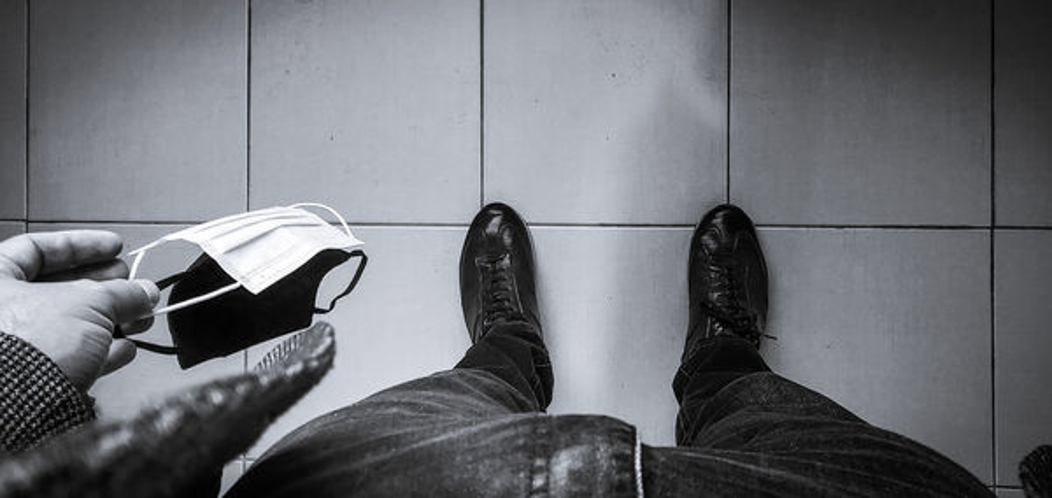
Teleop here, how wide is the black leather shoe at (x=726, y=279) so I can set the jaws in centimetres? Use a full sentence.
A gripper closing on the black leather shoe at (x=726, y=279) needs an opening of about 10.6 centimetres.
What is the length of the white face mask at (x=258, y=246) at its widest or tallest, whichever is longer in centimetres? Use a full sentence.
In the real world, the longest dimension of the white face mask at (x=258, y=246) is about 19.7 centimetres.
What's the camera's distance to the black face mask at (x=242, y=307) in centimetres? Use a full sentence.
The range from the camera to the black face mask at (x=242, y=307) is 62.4 centimetres.
